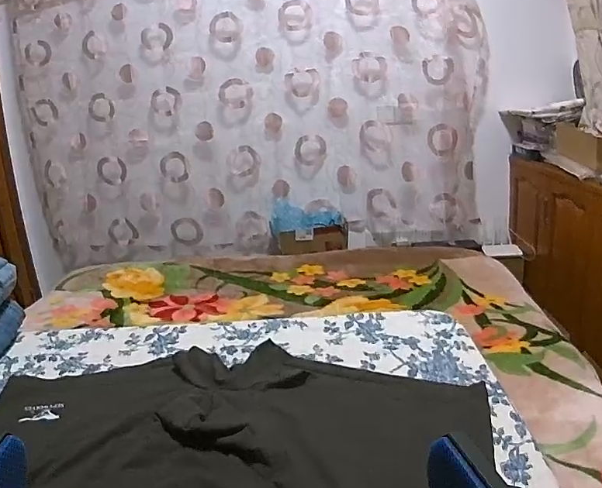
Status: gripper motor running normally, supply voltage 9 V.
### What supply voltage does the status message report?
The status message reports a supply voltage of 9 V.

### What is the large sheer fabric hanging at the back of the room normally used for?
It is normally used to cover a window, giving privacy and softening the light.

### How far are the point at x=115, y=88 and the floral blanket at x=293, y=290 from each other? Round it. Tell me briefly.
About 5 feet.

### Next: the point at x=149, y=94 or the floral blanket at x=293, y=290, which is closer to the camera? Tell me briefly.
Closer: the floral blanket at x=293, y=290

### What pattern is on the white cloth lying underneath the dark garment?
It has a blue floral pattern.

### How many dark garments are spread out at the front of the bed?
One garment.

### Is it more than 0.1 feet from the camera to the point at x=444, y=456? True or false?
true

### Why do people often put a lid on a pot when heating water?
A lid keeps the heat in, so the water boils faster.

### camera to the point at x=259, y=253 distance pls
Round it. Answer in a sentence.
It's about 7 feet away.

